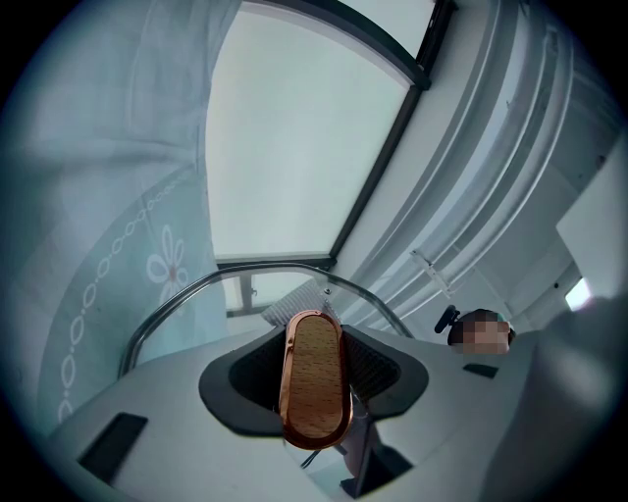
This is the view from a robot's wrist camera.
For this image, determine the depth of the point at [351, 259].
roughly 135.5 centimeters
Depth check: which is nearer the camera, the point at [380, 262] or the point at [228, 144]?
the point at [228, 144]
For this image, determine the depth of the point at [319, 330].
roughly 9.1 centimeters
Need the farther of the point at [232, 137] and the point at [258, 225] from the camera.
the point at [258, 225]
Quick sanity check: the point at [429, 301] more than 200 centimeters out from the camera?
no
